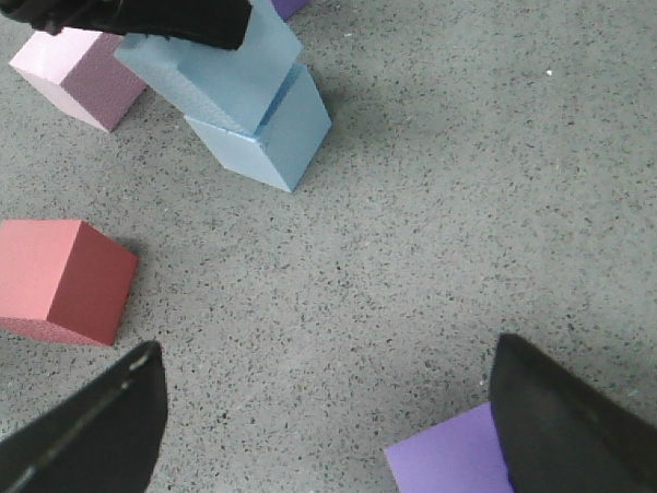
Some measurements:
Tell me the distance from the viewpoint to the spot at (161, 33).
228mm
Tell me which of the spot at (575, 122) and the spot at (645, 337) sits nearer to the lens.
The spot at (645, 337)
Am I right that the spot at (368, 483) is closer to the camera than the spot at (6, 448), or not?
No
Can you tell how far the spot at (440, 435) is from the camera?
222mm
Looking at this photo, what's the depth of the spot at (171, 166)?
399mm
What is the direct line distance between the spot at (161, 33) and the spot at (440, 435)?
204mm
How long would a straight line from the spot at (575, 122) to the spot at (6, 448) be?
338mm
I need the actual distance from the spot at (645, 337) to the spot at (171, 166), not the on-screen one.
320mm
